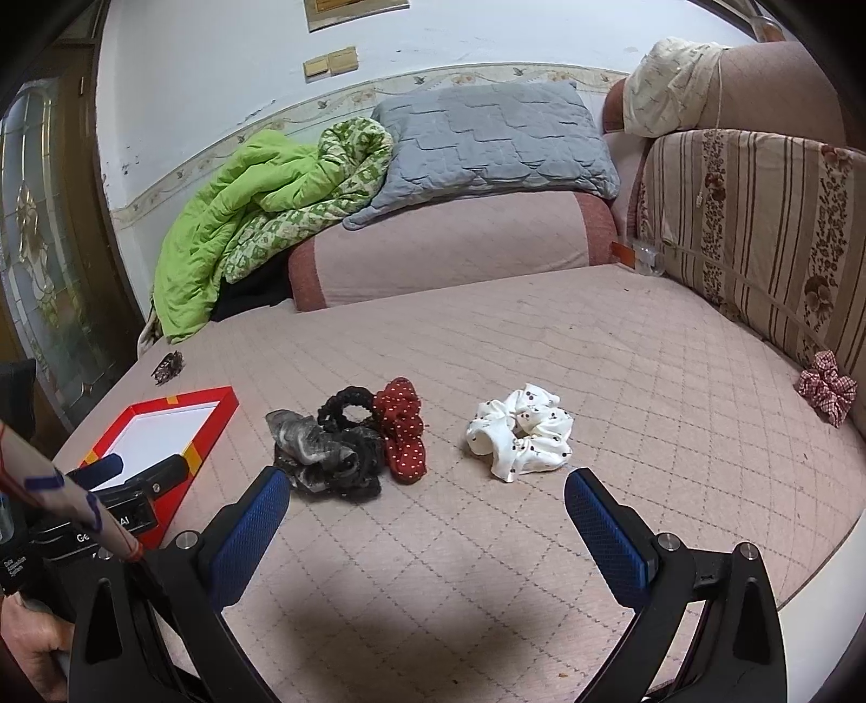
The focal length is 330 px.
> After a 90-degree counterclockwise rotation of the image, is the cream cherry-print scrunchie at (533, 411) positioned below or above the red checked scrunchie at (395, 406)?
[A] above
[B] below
A
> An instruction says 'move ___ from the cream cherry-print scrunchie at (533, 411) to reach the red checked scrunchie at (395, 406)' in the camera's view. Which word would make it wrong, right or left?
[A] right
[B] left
A
